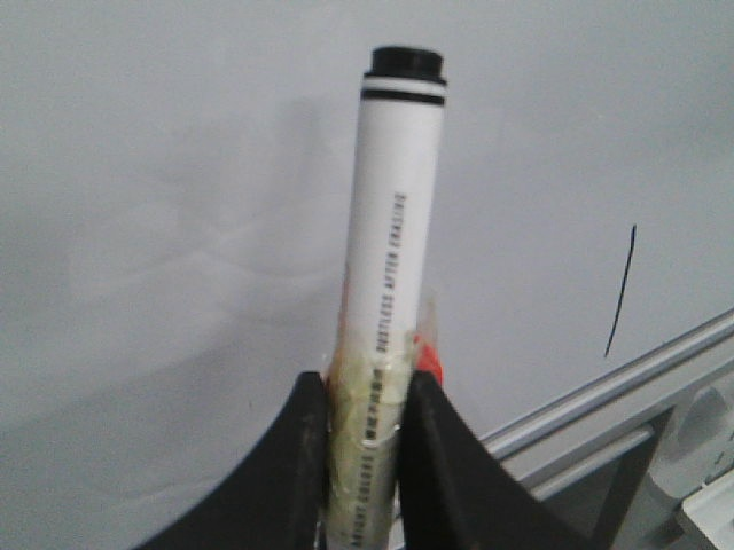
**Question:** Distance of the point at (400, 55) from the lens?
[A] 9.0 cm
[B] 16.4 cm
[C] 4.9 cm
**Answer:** A

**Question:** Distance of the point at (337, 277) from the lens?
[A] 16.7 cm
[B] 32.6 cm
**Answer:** A

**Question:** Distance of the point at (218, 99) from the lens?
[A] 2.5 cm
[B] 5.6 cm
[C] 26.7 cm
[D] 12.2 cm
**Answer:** D

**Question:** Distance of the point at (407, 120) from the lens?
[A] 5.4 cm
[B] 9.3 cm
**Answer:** B

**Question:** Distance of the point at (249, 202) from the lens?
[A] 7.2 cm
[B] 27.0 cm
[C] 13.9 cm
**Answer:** C

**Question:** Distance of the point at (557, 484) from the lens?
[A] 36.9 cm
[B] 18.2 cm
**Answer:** A

